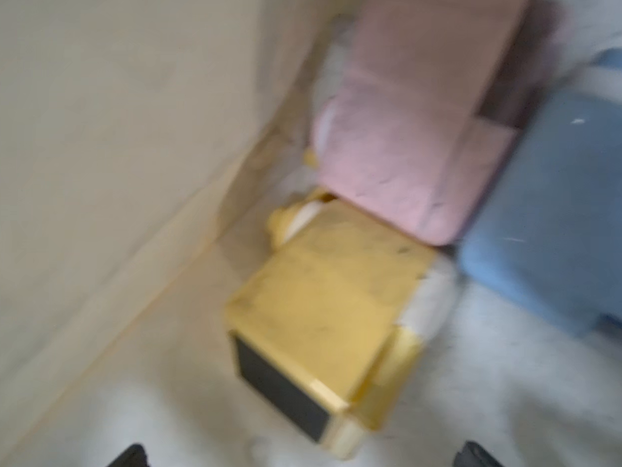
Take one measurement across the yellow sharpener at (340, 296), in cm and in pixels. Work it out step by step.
Real size ≈ 9.0 cm
Edges: (274, 407), (385, 223)
Size in the image = √((385 - 274)² + (407 - 223)²) = 215 px
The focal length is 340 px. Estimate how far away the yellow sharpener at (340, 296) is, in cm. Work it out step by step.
Depth = focal length × real size / size in the image = 340 × 9.0 / 215 = 14.2 cm
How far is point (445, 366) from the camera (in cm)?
14.5
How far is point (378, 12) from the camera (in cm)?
12.8
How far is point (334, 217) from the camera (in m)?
0.155
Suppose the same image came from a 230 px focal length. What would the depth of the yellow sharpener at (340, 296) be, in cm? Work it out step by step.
Depth = focal length × real size / size in the image = 230 × 9.0 / 215 = 9.6 cm
